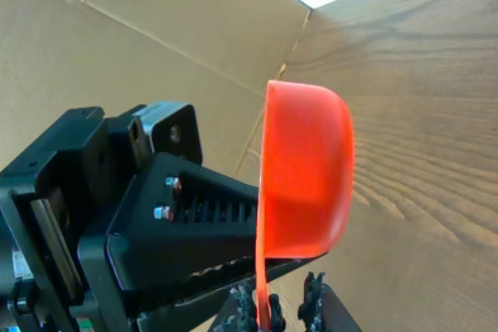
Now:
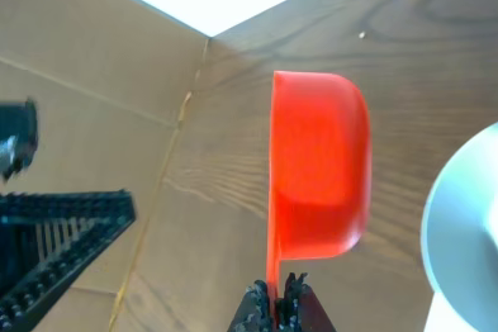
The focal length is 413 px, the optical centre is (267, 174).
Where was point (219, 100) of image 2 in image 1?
[319, 75]
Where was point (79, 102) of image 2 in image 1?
[178, 64]
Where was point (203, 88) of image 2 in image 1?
[300, 61]
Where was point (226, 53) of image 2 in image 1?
[329, 26]
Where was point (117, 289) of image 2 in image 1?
hidden
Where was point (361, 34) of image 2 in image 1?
out of view
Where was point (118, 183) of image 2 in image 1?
[205, 148]
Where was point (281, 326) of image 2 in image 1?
on the gripper
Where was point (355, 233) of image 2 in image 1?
moved
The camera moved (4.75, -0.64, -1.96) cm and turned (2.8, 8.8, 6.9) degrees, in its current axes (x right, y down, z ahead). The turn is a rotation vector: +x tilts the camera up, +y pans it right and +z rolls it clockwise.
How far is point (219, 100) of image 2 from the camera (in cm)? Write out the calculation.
Same point in image 1: (319, 75)
Lens distortion: small
With the camera's turn undone = (319, 75) rotated by (-2.8, -8.8, -6.9) degrees = (244, 95)
Shift in x = 244 - 219 = 25 px
Pixels from centre = 244 - 267 = -23 px
Depth = (focal length × move right - pixels from centre × move ahead) / shift = (413 × 4.75 - (-23) × (-1.96)) / 25 = (1961.75 - 45.08) / 25 = 1916.67 / 25 = 76.7 cm
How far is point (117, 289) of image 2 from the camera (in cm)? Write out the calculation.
Same point in image 1: hidden, so can't triangulate
Estimated depth ≈ 87.6 cm
